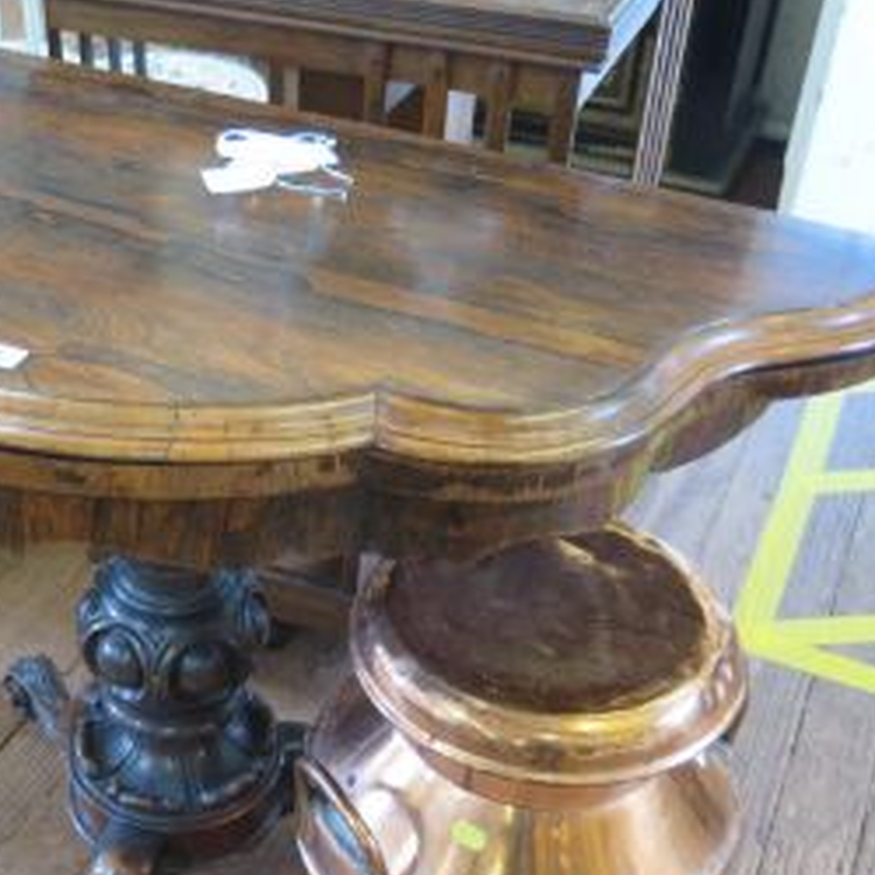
**Question:** How long is the churn lid at <551, 659>?
a: 0.6 metres
b: 0.3 metres
c: 0.2 metres
d: 0.4 metres
**Answer:** b

**Question:** Which one is farther, camera-wise: the copper milk churn at <512, 848> or the turned table leg at <148, 782>?
a: the copper milk churn
b: the turned table leg
**Answer:** b

